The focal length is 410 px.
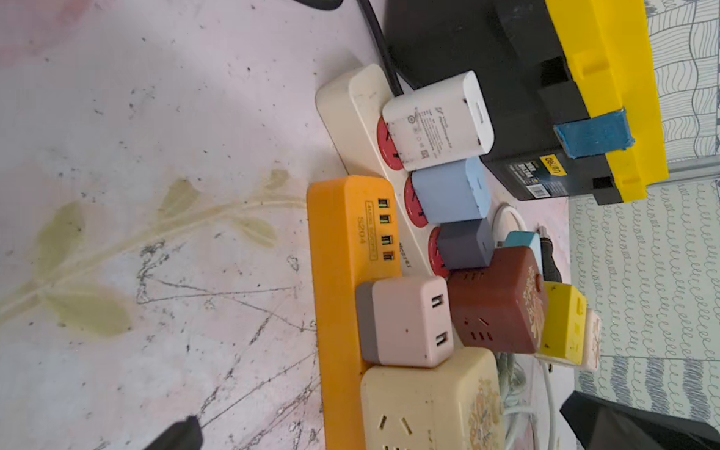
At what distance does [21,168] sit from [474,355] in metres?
0.202

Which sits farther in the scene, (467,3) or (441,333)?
(467,3)

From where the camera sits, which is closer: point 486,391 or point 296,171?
point 486,391

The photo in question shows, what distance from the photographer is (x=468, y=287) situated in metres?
0.292

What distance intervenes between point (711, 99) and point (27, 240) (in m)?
0.843

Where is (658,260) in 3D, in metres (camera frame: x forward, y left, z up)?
(0.749, -0.582, -0.065)

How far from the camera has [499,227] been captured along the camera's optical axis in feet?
1.632

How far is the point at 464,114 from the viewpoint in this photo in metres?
0.238

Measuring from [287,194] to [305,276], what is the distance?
46mm

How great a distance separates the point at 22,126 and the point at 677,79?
767 millimetres

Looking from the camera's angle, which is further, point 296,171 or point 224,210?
point 296,171

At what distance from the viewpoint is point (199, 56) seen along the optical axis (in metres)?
0.206

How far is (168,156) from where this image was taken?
0.190m

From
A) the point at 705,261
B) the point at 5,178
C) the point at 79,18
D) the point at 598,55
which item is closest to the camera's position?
the point at 5,178

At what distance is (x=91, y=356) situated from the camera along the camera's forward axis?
0.161 meters

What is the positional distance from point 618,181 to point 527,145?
11.3 cm

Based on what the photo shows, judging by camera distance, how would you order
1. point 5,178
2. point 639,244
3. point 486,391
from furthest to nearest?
point 639,244 > point 486,391 > point 5,178

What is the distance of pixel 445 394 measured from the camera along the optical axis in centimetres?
18.8

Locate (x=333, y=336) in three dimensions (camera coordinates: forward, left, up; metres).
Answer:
(0.238, 0.014, -0.059)

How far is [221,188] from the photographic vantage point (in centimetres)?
20.9

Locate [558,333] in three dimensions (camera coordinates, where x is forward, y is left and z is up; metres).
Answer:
(0.334, -0.168, -0.085)

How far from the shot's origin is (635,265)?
0.771 metres

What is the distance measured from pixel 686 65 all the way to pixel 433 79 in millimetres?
489
